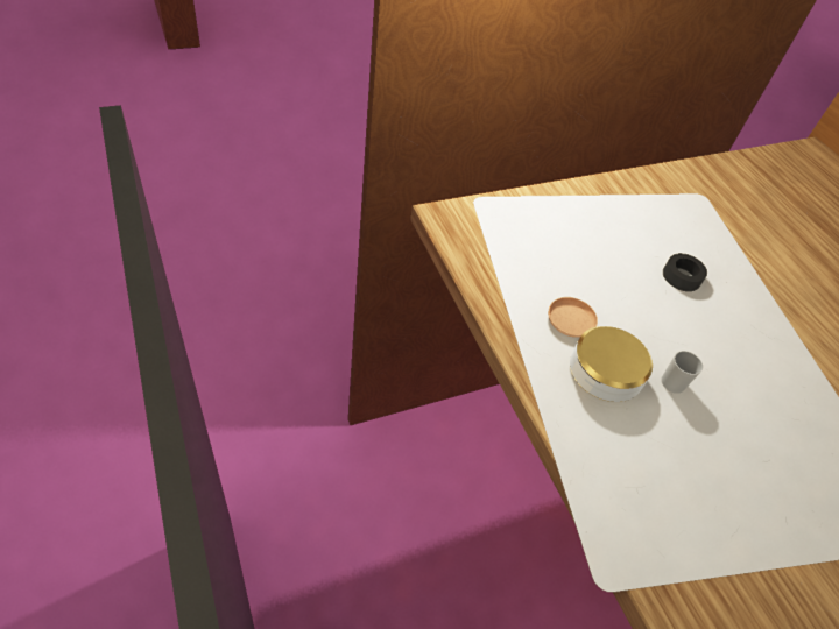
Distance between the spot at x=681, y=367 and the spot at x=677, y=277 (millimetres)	144
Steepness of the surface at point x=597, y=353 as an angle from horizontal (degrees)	0
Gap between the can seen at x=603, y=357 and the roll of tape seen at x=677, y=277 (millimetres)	143
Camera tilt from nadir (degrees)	40
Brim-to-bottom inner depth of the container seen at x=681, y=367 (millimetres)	38
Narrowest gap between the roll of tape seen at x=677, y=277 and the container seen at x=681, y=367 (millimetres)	140
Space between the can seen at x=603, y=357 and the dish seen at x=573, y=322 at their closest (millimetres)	5
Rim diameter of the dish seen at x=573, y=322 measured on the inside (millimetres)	58
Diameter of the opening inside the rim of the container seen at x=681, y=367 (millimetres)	30
